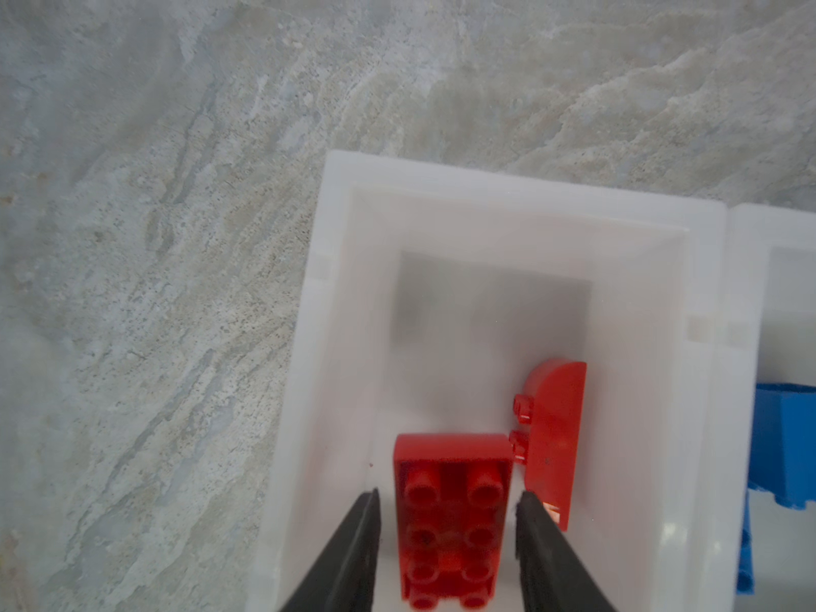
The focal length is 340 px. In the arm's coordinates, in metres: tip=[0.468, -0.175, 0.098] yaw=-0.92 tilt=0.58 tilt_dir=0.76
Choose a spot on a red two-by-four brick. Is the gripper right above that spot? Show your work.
Red two-by-four brick: pixel (453, 521)
Spot straight below the gripper: (444, 512)
Gap right in the image ≈ 0.003 m
Gap up in the image ≈ -0.002 m
Image right, in the arm's axes = (cos(yaw), sin(yaw)) = (cos(-0.92), sin(-0.92)) = (0.606, -0.796)
Image up, in the arm's axes = (-sin(yaw), cos(yaw)) = (0.796, 0.606)
Move = gap right * image right + gap up * image up = 0.003 * (0.606, -0.796) + (-0.002) * (0.796, 0.606) = (0.000, -0.004) m
Goal = tip + move = (0.468, -0.175) + (0.000, -0.004) = (0.468, -0.179) m
Distance to move = sqrt(0.000^2 + (-0.004)^2) = 0.004 m
Lined up (within 0.02 m)? 0.004 < 0.02, so yes
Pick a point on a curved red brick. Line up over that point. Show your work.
Curved red brick: pixel (553, 440)
Spot straight below the gripper: (444, 512)
Gap right in the image ≈ 0.042 m
Gap up in the image ≈ 0.007 m
Image right, in the arm's axes = (cos(yaw), sin(yaw)) = (cos(-0.92), sin(-0.92)) = (0.606, -0.796)
Image up, in the arm's axes = (-sin(yaw), cos(yaw)) = (0.796, 0.606)
Move = gap right * image right + gap up * image up = 0.042 * (0.606, -0.796) + 0.007 * (0.796, 0.606) = (0.031, -0.029) m
Goal = tip + move = (0.468, -0.175) + (0.031, -0.029) = (0.499, -0.204) m
Distance to move = sqrt(0.031^2 + (-0.029)^2) = 0.042 m
Lined up already (within 0.02 m)? 0.042 >= 0.02, so no
